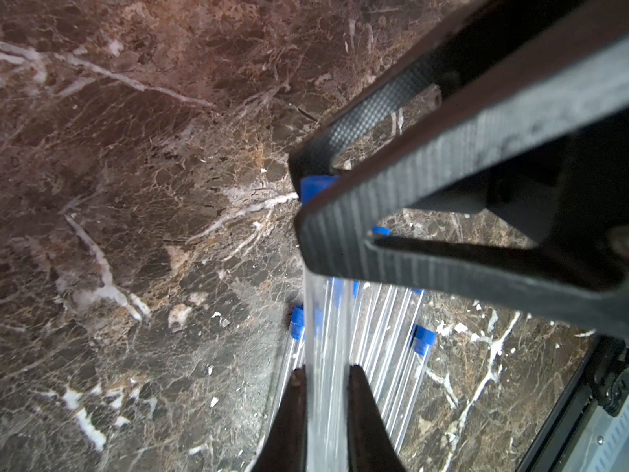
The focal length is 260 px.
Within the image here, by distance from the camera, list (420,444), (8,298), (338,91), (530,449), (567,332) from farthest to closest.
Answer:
(567,332) → (530,449) → (420,444) → (338,91) → (8,298)

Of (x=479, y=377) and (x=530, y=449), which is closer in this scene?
(x=479, y=377)

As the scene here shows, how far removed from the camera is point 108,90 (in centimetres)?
16.3

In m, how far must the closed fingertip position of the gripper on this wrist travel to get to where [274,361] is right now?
0.109

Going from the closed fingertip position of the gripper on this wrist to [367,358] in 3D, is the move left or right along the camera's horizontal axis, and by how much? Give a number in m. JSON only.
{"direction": "right", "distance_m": 0.041}

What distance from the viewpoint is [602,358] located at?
12.37 inches

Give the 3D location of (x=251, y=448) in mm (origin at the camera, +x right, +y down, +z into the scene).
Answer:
(-43, 138, 188)

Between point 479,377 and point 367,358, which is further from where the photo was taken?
point 479,377

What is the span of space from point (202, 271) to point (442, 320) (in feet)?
0.689

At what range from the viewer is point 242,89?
188mm

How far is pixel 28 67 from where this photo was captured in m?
0.151

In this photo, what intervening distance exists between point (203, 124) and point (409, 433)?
0.283 metres

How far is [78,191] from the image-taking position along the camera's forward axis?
0.158 m

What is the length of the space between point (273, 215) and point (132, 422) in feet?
0.483

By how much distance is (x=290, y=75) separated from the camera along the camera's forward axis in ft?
0.654

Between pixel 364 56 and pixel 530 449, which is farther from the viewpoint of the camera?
pixel 530 449

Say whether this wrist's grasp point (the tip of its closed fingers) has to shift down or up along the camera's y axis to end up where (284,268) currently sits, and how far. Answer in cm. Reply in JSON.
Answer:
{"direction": "up", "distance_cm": 2.6}

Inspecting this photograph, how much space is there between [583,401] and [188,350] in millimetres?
439

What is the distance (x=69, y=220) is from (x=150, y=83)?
0.299ft

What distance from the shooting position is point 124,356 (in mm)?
165

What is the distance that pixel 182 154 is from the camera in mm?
176

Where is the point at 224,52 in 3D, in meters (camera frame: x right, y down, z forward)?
(-0.063, -0.120, 0.184)

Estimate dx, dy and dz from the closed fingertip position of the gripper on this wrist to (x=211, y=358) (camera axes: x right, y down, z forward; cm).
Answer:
(-7.1, 2.8, 8.4)

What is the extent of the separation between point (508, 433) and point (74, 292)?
391 millimetres

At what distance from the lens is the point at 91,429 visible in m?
0.159

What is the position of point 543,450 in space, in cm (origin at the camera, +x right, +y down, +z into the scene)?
(25.0, 21.9, 28.6)

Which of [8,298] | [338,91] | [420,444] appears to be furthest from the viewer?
[420,444]
